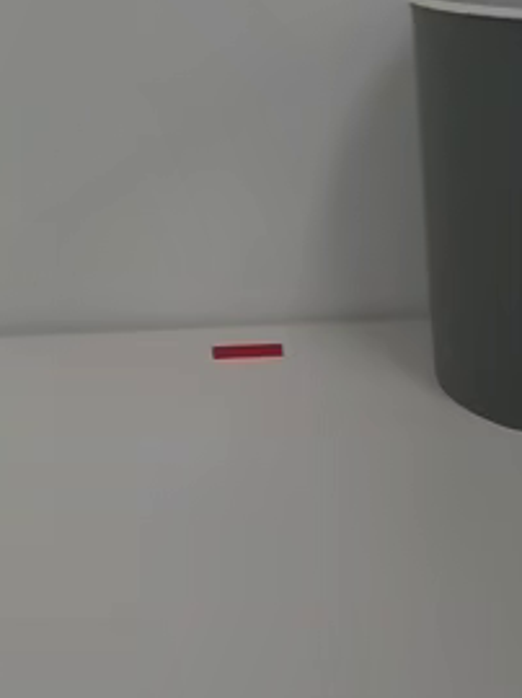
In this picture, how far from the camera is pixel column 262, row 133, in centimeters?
63.6 cm.
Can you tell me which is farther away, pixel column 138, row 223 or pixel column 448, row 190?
Pixel column 138, row 223, I'd say.
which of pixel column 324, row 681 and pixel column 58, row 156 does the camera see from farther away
Looks like pixel column 58, row 156.
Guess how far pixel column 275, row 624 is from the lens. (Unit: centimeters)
Depth: 42.0 cm.
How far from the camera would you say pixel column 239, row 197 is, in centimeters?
Looks like 65.2 cm.
